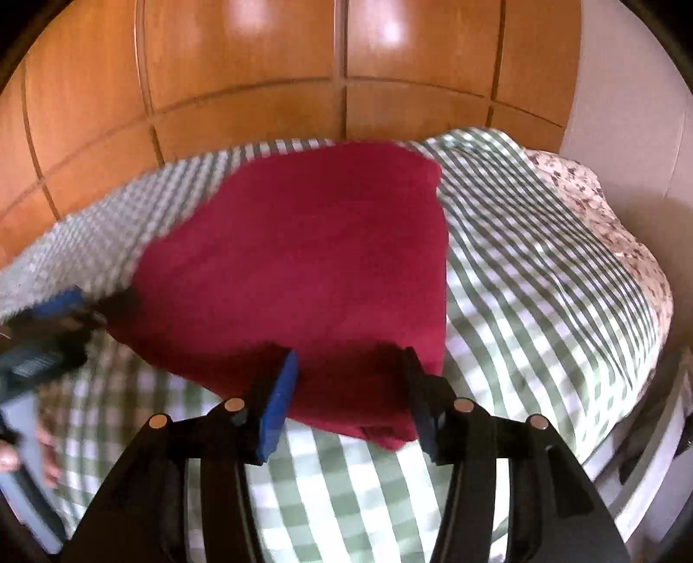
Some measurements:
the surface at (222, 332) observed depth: 121 mm
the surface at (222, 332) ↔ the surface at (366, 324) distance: 72 mm
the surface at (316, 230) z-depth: 158 mm
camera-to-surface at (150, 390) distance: 142 mm
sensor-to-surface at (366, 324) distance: 125 mm
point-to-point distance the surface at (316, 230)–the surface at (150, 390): 166 mm
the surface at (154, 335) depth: 118 mm
